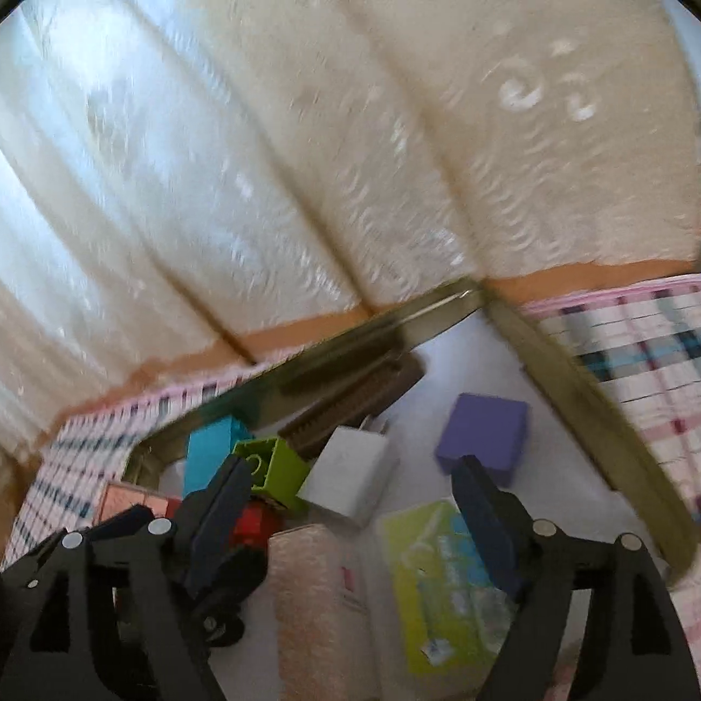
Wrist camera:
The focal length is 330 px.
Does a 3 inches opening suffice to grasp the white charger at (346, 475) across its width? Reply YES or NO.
YES
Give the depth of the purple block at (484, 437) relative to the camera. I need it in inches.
5.7 inches
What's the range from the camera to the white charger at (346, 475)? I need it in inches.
6.4 inches
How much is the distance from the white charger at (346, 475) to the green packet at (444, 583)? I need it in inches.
3.0 inches
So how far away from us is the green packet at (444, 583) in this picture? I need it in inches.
3.9 inches
